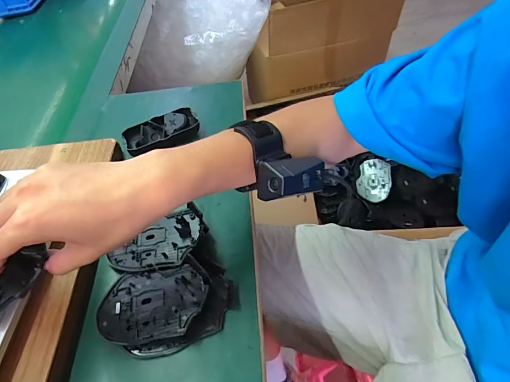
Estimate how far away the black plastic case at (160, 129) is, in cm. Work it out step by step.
Endpoints: (125, 145), (199, 120)
True span ~ 11.3 cm
Apparent span = sqrt((199 - 125)**2 + (145 - 120)**2) = 78 px
Focal length ~ 330 px
Depth = focal length * true span / apparent span = 330 * 11.3 / 78 = 47.8 cm
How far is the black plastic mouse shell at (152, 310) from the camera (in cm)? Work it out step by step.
Endpoints: (96, 316), (207, 296)
True span ~ 10.9 cm
Apparent span = sqrt((207 - 96)**2 + (316 - 296)**2) = 113 px
Depth = focal length * true span / apparent span = 330 * 10.9 / 113 = 31.8 cm
